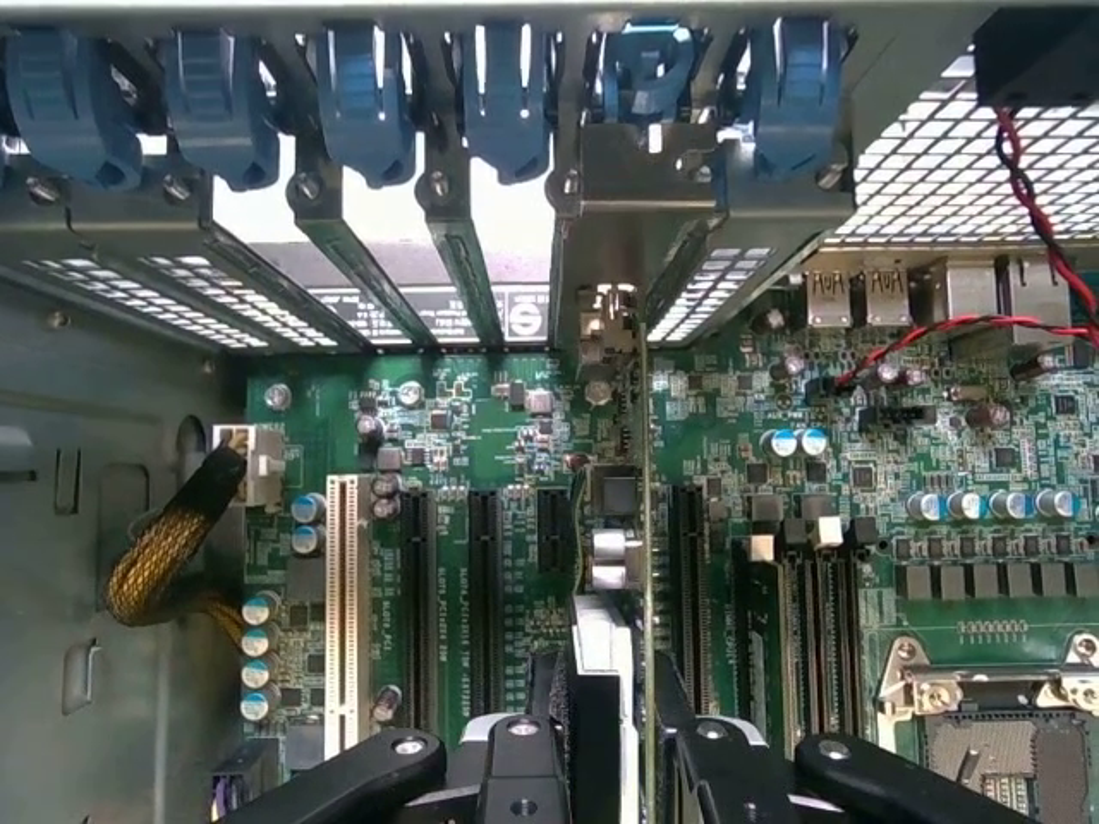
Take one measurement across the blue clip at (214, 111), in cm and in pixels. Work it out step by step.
True size ~ 1.3 cm
Endpoints: (170, 122), (267, 99)
Size in the image = sqrt((267 - 170)**2 + (122 - 99)**2) = 100 px
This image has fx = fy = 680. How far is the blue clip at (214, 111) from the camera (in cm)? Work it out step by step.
Distance from the camera = focal length * true size / size in the image = 680 * 1.3 / 100 = 8.8 cm
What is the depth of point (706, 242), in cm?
11.7
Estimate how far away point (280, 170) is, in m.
0.104
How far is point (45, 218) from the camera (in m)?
0.104
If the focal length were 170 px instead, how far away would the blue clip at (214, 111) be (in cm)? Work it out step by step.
Distance from the camera = focal length * true size / size in the image = 170 * 1.3 / 100 = 2.2 cm
